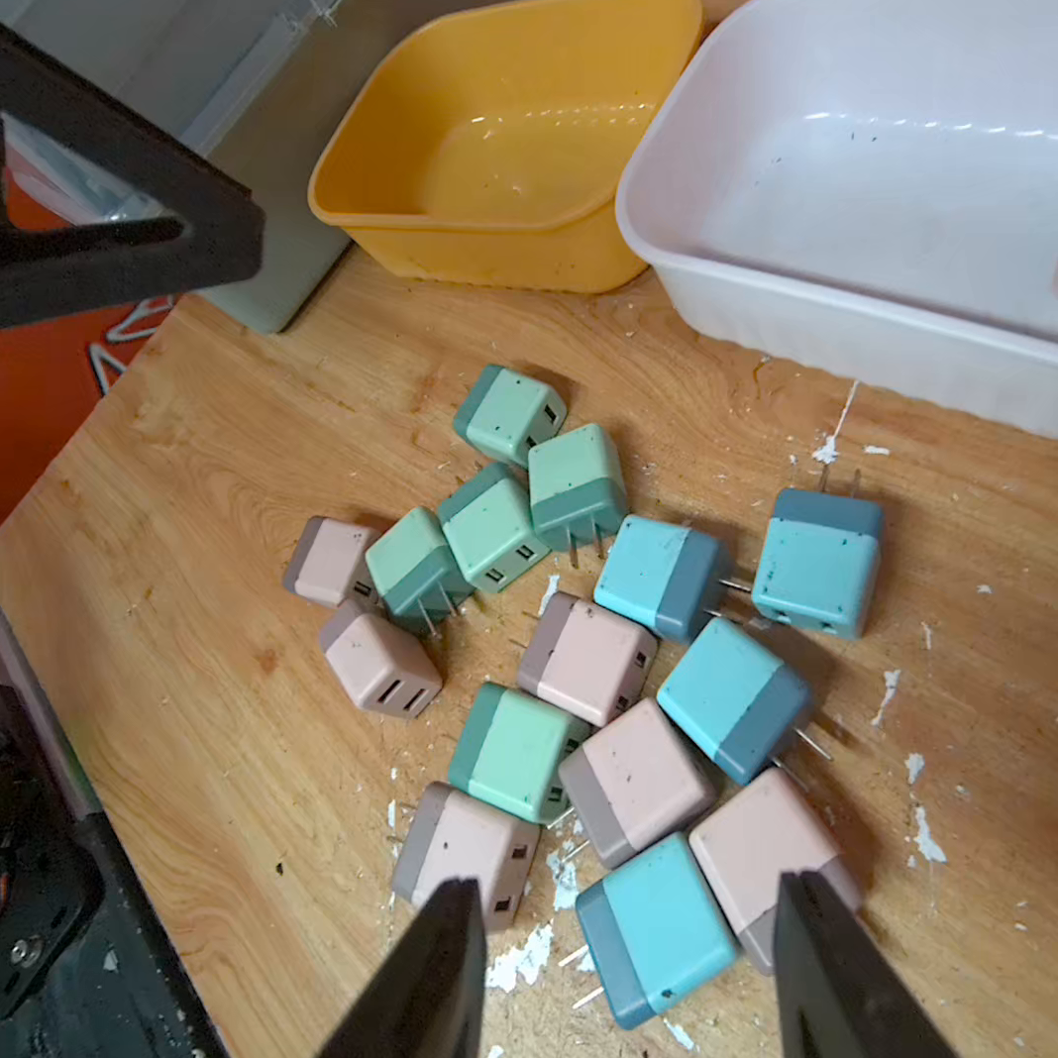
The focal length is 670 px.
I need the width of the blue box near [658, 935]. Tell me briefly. The blue box near [658, 935]: about 4.5cm.
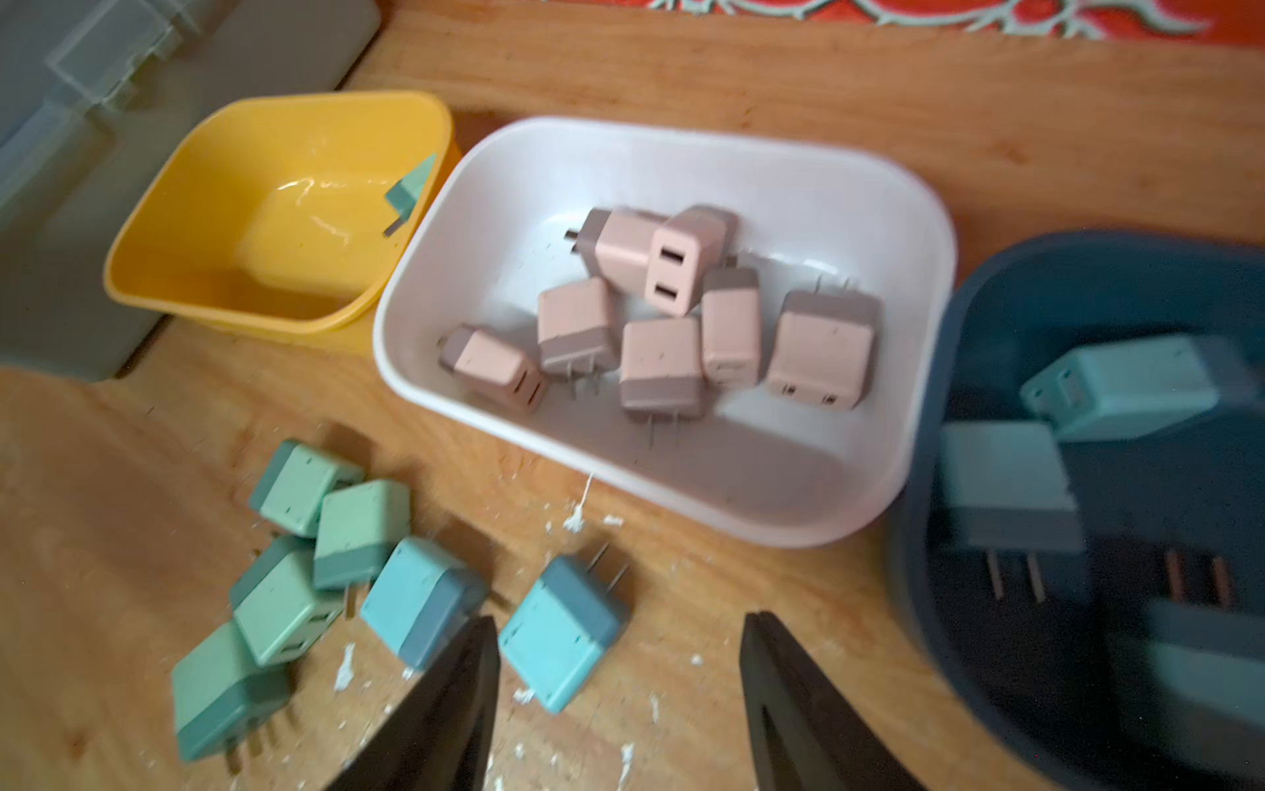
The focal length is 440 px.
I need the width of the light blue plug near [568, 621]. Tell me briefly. The light blue plug near [568, 621]: about 4.0cm.
